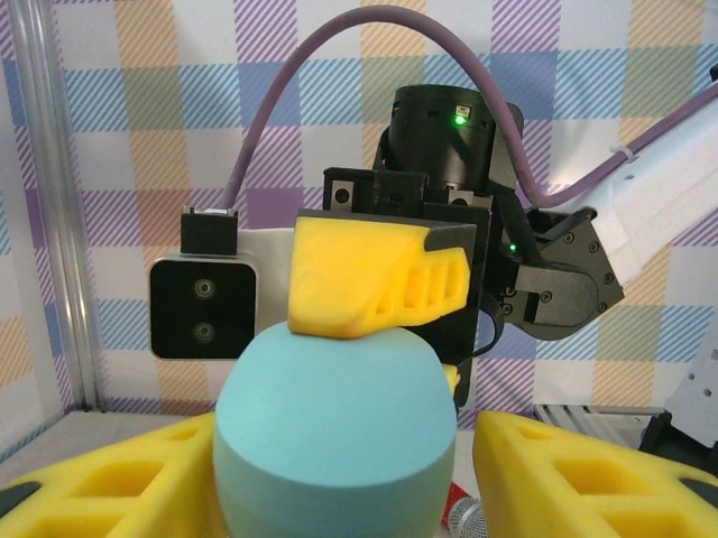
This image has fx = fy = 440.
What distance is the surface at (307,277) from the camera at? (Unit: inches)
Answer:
That's 3.8 inches.
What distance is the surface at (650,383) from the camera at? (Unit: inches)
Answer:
That's 26.1 inches.
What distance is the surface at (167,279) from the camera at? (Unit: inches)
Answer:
That's 6.6 inches.
